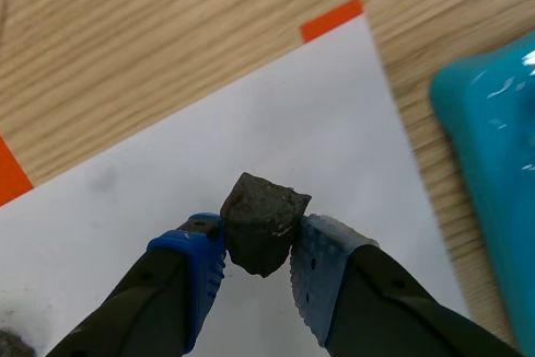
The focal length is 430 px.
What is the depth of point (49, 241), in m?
0.14
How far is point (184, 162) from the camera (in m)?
0.14
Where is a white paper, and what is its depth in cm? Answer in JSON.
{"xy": [131, 221], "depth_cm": 14.3}
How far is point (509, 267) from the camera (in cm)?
13.7
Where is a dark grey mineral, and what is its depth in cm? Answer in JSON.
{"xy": [262, 221], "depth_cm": 13.1}
